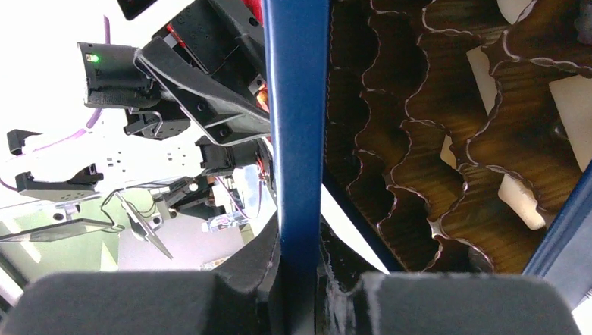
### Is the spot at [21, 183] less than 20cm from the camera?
no

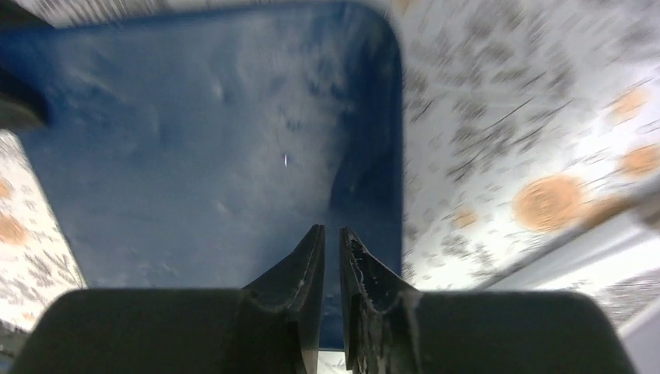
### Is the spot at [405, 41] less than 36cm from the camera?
yes

